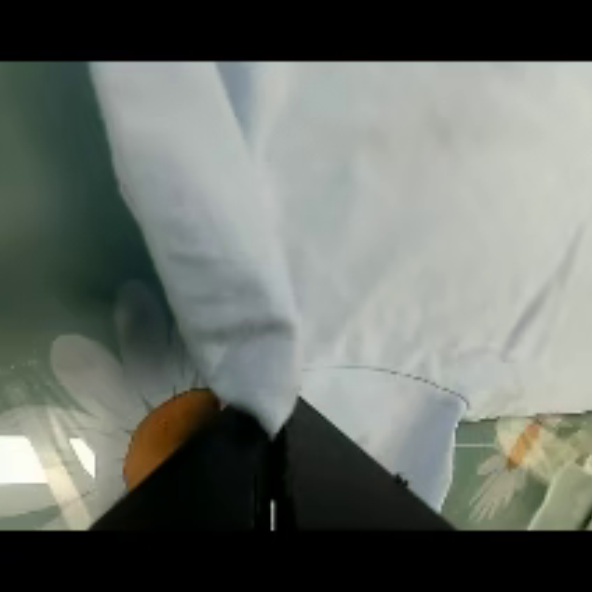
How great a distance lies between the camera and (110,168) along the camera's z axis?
14.5 centimetres

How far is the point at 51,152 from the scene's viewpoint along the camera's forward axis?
134mm

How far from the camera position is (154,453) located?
0.190 metres

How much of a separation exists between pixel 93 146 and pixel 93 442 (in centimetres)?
7.9

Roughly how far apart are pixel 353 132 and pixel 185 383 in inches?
3.45

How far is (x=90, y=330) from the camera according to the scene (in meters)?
0.159

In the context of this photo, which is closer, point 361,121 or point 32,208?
point 32,208

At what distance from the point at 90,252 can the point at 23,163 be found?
2.6 cm

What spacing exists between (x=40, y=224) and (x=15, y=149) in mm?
17

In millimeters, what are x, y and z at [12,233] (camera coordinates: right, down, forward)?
(-58, -13, 136)

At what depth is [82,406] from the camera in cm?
16.7

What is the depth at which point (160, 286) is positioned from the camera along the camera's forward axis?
168mm

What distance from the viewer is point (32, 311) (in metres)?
0.146

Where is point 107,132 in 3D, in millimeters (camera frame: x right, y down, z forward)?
(-40, -34, 141)

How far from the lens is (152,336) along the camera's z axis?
173 millimetres

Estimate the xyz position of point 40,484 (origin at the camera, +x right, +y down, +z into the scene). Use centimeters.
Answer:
(-6.5, 4.8, 16.7)

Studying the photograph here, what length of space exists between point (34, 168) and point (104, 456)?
0.271 feet

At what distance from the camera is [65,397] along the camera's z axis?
0.162 meters

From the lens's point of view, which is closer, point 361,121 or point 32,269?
point 32,269
